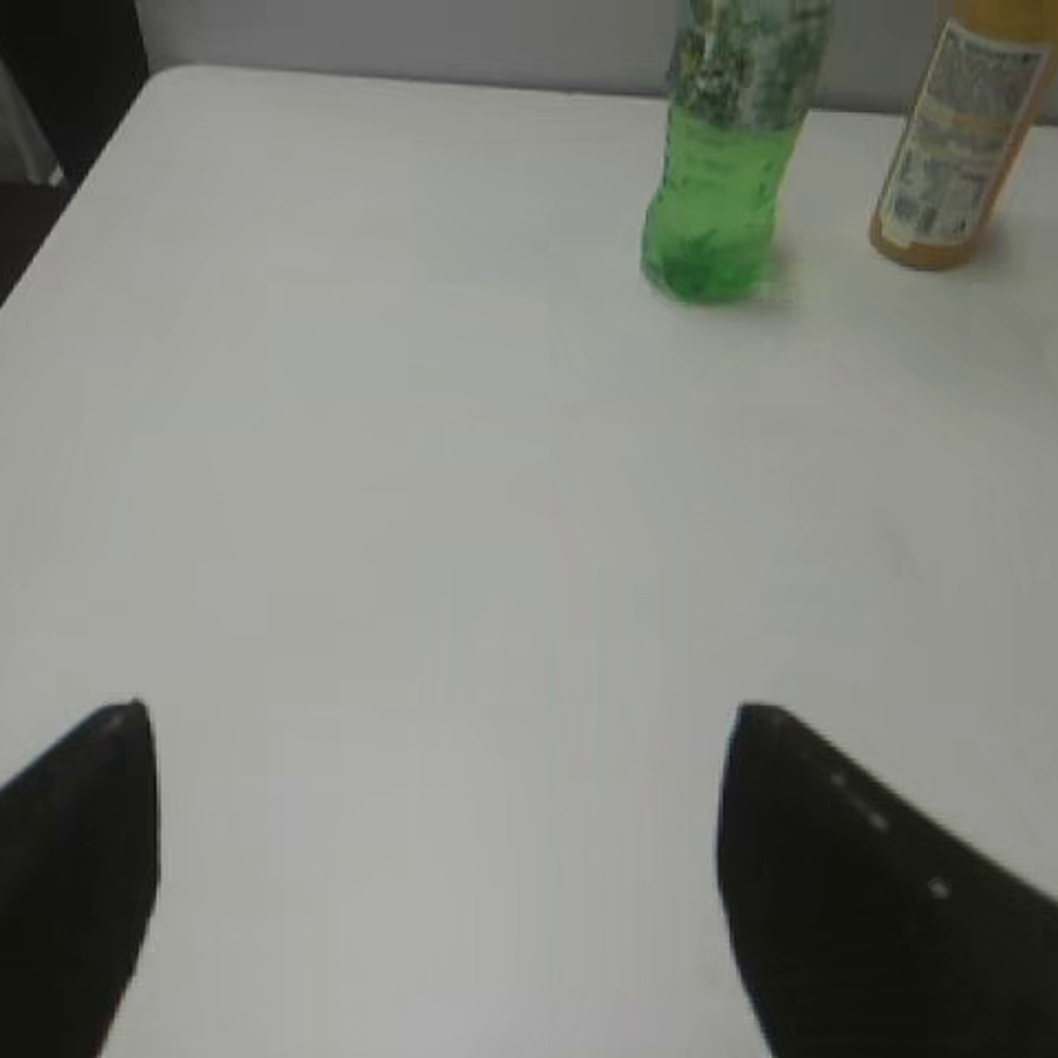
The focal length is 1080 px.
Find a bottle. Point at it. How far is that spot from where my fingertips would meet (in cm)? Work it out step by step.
Where the fingertips would meet: pixel (435, 790), depth ≈ 12.0 cm
Bottle: pixel (997, 56), depth ≈ 47.3 cm
Ahead = object depth − fingertip depth = 47.3 − 12.0 = 35.3 cm
Right of the fingertips ≈ 25.0 cm
Down from the fingertips ≈ -22.4 cm
Straight-line distance = √(ahead² + right² + down²) = √(35.3² + 25.0² + (-22.4)²) = 48.7 cm
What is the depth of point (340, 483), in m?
0.46
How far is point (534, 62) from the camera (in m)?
0.67
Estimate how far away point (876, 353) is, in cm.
51.1
